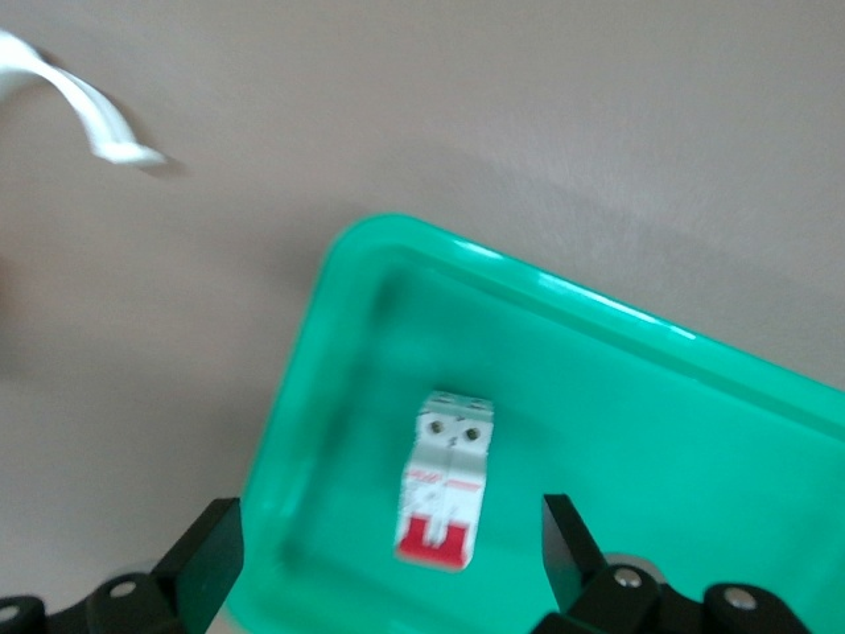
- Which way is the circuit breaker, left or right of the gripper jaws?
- Right, no doubt.
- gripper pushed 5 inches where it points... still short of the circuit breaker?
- no
